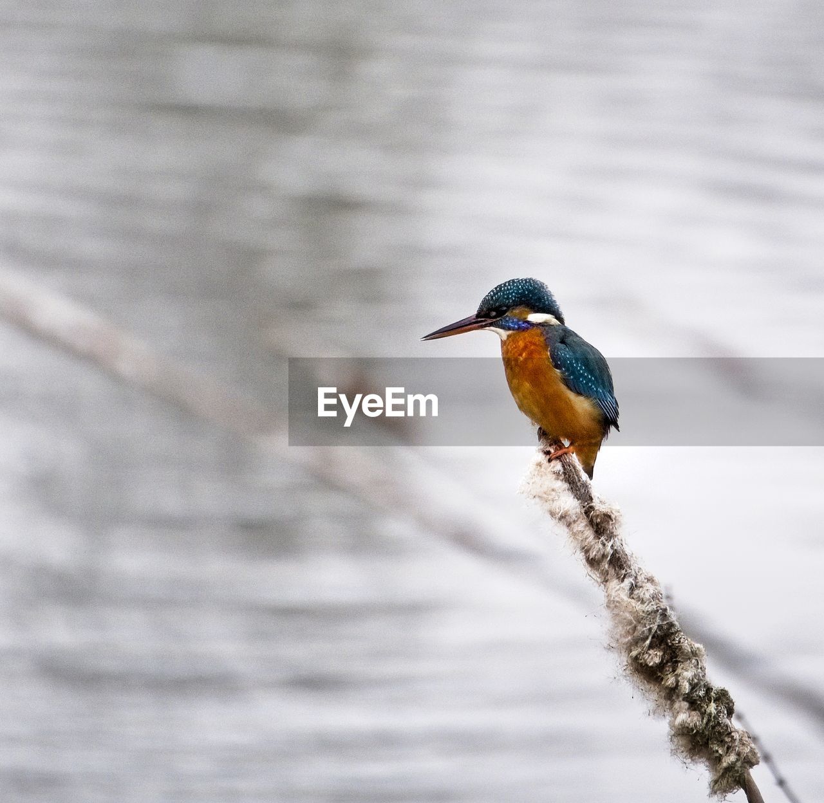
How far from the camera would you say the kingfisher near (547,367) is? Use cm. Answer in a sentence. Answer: Relative to the camera, the kingfisher near (547,367) sits at a depth of 78.0 centimeters.
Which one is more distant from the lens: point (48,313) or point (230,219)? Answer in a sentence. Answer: When point (48,313) and point (230,219) are compared by camera distance, the farther is point (230,219).
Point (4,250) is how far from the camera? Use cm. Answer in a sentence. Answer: Point (4,250) lies at roughly 107.7 centimeters from the camera.
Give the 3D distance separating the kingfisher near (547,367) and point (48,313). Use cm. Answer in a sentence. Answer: The distance separating the kingfisher near (547,367) and point (48,313) is roughly 30.8 centimeters.
